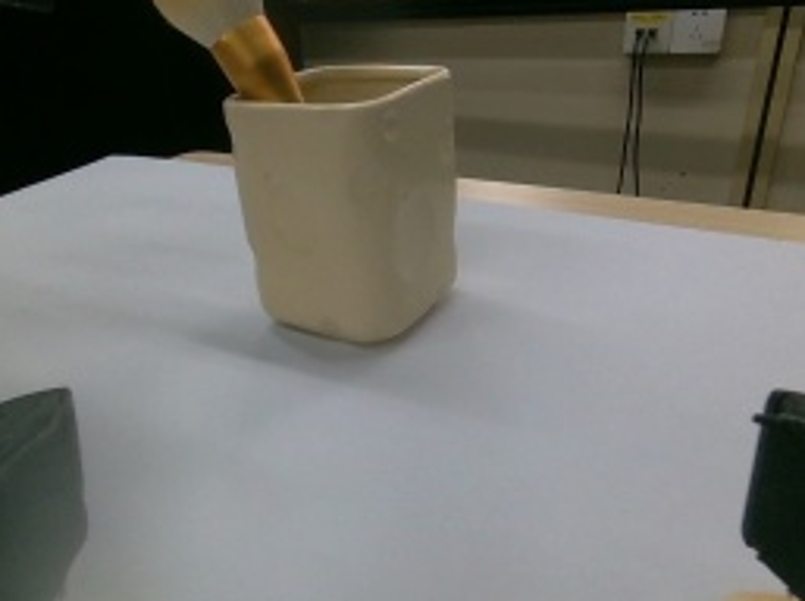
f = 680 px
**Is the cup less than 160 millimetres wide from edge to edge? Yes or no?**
yes

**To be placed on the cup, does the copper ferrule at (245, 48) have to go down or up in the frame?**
down

